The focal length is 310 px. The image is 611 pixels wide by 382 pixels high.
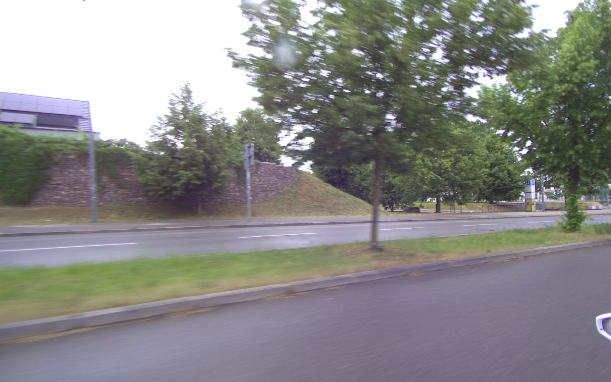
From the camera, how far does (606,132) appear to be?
10688 millimetres

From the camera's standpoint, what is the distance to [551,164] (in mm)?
12176

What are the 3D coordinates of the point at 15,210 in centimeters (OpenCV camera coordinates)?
(-1339, 77, 1434)

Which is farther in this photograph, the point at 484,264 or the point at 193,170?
the point at 193,170

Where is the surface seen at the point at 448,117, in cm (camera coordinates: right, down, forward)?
(351, -182, 784)

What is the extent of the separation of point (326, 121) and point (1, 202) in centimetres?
1651

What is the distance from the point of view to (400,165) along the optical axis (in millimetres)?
8057

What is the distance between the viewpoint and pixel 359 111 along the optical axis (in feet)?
16.9

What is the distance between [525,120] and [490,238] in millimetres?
6036

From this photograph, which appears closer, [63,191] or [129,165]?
[63,191]

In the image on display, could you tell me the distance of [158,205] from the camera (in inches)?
692

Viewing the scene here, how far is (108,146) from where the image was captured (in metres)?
16.7

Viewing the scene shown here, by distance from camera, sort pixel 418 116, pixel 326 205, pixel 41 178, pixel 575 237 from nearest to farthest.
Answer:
1. pixel 418 116
2. pixel 575 237
3. pixel 41 178
4. pixel 326 205

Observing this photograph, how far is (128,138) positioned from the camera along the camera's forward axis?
17.9 m

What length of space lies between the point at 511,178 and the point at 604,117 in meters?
29.1

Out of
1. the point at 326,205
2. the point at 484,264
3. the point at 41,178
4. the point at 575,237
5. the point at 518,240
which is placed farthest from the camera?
the point at 326,205

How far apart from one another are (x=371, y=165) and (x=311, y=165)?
1.42 m

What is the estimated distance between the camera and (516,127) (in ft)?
42.0

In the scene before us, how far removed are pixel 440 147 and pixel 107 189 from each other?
1662 centimetres

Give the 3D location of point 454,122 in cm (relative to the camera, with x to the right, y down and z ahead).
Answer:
(301, -139, 643)

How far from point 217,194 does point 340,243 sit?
13.3m

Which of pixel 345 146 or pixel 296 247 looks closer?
pixel 345 146

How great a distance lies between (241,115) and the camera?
23.4 feet
